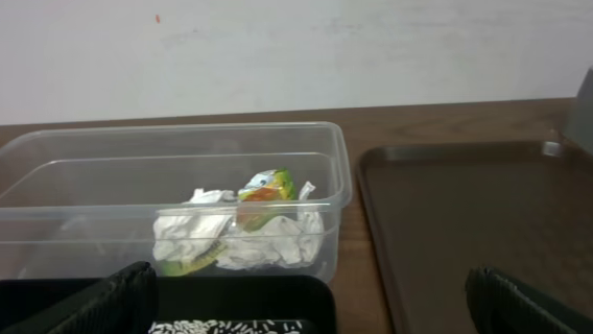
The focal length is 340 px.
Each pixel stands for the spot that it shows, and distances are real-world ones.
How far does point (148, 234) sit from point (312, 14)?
427mm

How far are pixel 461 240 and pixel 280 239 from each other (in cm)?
18.3

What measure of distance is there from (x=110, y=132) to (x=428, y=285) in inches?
13.18

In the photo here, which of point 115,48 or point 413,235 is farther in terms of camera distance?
point 115,48

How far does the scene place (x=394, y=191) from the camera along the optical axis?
0.39 meters

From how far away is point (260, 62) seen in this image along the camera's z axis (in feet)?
1.89

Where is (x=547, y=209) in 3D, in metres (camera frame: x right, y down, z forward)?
(0.269, 0.045, 0.348)

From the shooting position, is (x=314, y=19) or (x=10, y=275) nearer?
(x=10, y=275)

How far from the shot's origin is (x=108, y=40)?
55.6 cm

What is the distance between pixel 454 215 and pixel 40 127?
0.68 meters

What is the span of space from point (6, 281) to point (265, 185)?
0.20 meters

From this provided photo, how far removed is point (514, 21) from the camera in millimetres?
540

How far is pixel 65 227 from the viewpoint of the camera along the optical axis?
254 mm

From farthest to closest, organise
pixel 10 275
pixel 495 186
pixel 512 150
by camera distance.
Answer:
pixel 512 150
pixel 495 186
pixel 10 275

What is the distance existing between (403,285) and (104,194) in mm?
328

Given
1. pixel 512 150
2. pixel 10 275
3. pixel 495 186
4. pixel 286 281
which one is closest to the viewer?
pixel 286 281

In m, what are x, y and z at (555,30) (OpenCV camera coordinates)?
(0.442, -0.232, 0.548)

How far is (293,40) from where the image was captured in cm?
55.5

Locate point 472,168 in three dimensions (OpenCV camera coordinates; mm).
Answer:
(226, 2, 423)

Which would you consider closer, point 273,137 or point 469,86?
point 273,137

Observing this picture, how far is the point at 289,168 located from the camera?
358 mm

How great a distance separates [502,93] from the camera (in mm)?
604

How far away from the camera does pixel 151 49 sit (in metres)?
0.56
